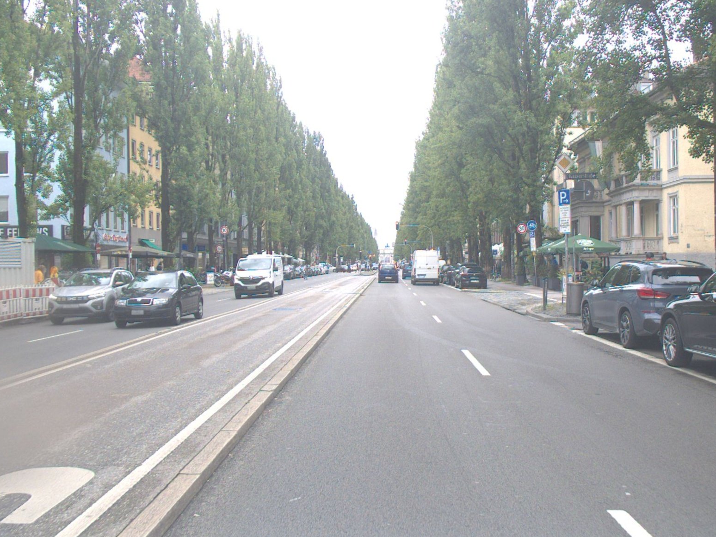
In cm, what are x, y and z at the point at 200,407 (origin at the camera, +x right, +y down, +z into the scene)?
(-156, 132, 752)

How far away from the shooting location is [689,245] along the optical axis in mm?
39734

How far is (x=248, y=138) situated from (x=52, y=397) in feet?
232

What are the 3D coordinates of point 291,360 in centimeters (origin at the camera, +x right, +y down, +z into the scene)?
(-99, 131, 1123)

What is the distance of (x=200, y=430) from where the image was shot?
6.45 meters

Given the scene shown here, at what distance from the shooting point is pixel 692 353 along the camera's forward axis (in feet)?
36.4

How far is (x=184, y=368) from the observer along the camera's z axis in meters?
10.3

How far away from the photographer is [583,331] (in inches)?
665

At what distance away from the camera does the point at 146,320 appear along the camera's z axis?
19706 millimetres

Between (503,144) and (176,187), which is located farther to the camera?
(176,187)

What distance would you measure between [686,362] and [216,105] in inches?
2268

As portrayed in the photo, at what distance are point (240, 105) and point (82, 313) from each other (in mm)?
58346

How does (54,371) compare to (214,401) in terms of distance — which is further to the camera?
(54,371)

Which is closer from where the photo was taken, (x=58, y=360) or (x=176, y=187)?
(x=58, y=360)

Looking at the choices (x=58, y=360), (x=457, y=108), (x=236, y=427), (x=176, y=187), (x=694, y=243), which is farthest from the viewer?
(x=176, y=187)

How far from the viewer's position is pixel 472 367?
11.2 m

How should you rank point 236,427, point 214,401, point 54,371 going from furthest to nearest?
point 54,371, point 214,401, point 236,427

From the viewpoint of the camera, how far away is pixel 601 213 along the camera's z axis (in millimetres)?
55371

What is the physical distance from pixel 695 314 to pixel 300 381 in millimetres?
5750

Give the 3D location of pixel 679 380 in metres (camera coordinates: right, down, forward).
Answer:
(4.30, 1.43, 9.84)

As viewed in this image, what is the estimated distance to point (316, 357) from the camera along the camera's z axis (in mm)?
12295

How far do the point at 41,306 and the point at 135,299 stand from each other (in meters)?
6.25

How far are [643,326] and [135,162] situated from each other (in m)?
49.2
